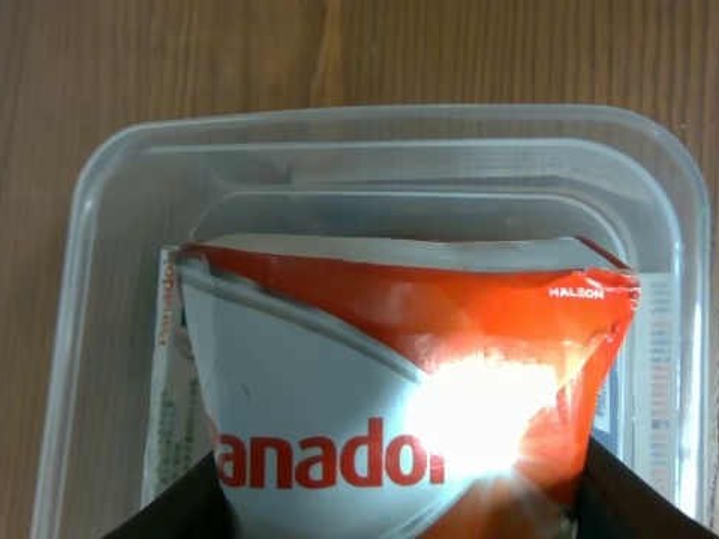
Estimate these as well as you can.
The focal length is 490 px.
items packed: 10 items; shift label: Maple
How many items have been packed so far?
So far, 10 items have been packed.

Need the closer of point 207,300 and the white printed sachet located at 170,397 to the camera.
point 207,300

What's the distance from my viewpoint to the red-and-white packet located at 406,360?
6.5 centimetres

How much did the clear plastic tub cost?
Can't tell from the photo

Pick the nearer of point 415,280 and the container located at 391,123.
point 415,280

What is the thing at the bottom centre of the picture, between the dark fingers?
A Panadol packet

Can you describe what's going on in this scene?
A red-orange and white Panadol packet is held between dark gripper fingers over a clear plastic tub. The tub sits on a brown wood-grain surface and has other printed items in it. A bright glare covers part of the packet.

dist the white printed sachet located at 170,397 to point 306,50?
16.2 centimetres

